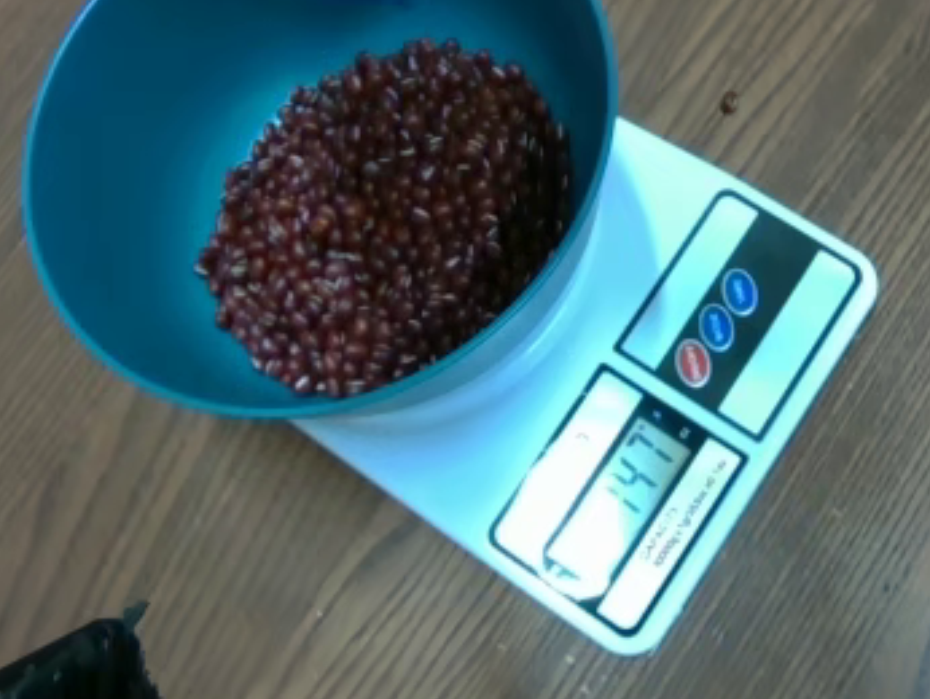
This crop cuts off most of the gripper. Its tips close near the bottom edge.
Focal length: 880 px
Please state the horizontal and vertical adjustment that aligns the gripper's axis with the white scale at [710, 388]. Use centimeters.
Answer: Go 4.3 cm right and 5.8 cm down.
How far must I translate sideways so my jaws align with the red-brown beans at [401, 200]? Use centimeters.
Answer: From here, 5.4 cm left.
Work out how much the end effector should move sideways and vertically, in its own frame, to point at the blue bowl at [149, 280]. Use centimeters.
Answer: Go 13.2 cm left and 2.3 cm down.
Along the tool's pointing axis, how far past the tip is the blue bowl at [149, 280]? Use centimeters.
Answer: About 18.0 cm.
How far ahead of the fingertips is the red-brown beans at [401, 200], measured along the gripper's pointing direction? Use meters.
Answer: The red-brown beans at [401, 200] is 0.192 m ahead.
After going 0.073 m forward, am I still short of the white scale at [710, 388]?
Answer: yes
